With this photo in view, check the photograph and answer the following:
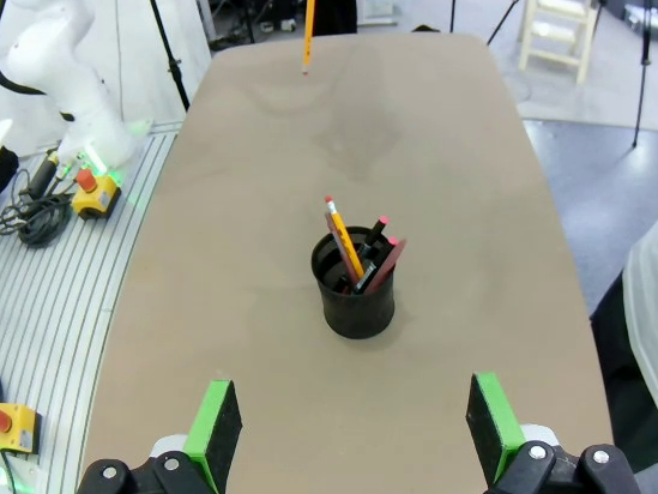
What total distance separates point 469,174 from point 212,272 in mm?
385

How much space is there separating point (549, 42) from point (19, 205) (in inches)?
125.03

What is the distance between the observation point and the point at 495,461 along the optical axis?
9.9 cm

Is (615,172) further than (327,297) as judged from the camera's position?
Yes

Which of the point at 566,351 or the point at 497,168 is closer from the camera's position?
the point at 566,351

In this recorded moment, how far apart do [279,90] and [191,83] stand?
141.2 cm

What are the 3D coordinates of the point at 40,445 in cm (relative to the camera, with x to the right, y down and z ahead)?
(-48.4, 32.0, 55.5)

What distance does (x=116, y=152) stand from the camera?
2.908ft

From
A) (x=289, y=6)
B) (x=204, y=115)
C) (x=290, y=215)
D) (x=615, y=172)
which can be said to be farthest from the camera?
(x=289, y=6)

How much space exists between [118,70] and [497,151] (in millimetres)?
1619

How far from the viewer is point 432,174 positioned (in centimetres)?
61.6

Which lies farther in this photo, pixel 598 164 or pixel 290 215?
pixel 598 164

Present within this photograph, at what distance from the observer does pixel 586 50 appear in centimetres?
212.1

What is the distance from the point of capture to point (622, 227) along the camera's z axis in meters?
1.639

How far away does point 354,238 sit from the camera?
0.449m

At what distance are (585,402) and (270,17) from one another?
306.5 cm

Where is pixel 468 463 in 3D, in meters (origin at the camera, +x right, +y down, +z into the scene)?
(0.137, 0.214, 0.380)

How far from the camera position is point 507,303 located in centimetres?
47.9

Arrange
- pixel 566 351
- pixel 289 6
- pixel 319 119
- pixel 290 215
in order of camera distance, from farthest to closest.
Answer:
pixel 289 6, pixel 319 119, pixel 290 215, pixel 566 351

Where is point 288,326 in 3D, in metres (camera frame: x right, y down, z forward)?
(-0.047, 0.092, 0.497)

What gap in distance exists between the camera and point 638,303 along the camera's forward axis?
20.43 inches

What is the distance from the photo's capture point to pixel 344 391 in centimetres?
44.3

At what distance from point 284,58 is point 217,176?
0.358 m
